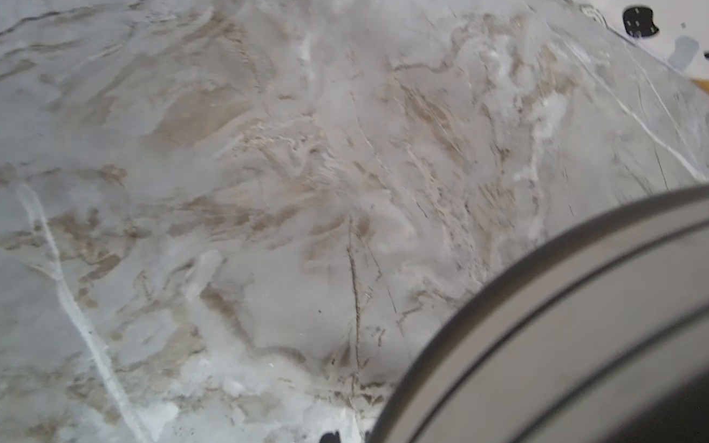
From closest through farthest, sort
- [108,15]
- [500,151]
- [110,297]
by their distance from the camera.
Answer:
[110,297] → [108,15] → [500,151]

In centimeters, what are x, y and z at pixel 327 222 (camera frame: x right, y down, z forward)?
(-1.8, 0.2, 23.9)

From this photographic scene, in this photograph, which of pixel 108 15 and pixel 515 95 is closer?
pixel 108 15

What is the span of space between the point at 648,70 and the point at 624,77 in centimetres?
4.3

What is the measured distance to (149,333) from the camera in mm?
192

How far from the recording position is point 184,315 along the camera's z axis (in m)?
0.20

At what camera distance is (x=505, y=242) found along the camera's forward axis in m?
0.28

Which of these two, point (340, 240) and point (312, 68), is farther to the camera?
point (312, 68)

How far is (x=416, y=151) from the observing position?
0.28 meters

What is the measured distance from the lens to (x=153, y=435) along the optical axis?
0.18 metres

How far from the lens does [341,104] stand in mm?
266

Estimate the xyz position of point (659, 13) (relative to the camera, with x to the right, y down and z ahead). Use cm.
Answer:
(32.7, -20.6, 40.3)

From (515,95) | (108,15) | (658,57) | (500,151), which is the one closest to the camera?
(108,15)

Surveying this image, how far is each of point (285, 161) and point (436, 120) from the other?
0.12 meters

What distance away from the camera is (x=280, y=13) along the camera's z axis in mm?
270

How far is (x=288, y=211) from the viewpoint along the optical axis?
233mm

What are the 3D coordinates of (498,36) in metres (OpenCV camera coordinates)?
(0.129, -0.152, 0.335)

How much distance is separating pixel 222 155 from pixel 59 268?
0.10 m

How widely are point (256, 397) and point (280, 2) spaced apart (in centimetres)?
25.0

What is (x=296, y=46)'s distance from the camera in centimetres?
26.7

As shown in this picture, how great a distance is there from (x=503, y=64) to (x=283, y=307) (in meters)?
0.27

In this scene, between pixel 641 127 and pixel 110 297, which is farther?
pixel 641 127

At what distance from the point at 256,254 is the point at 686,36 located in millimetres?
513
